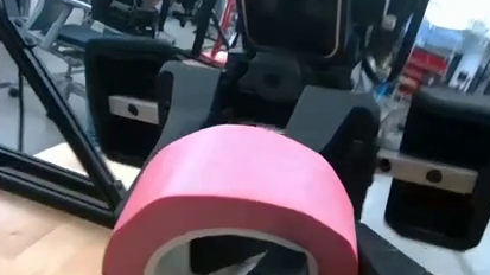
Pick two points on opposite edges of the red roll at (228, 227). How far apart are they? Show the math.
Physical size: about 5.2 cm
Opposite edges: (122, 212), (355, 245)
Apparent size = sqrt((355 - 122)^2 + (245 - 212)^2) = 235 px
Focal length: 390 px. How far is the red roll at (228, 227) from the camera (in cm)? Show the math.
Distance = focal length * physical size / apparent size = 390 * 5.2 / 235 = 8.6 cm
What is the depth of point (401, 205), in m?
0.172
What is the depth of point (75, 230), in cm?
48.5
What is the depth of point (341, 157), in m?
0.142
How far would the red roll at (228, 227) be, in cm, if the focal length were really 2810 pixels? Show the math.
Distance = focal length * physical size / apparent size = 2810 * 5.2 / 235 = 62.2 cm
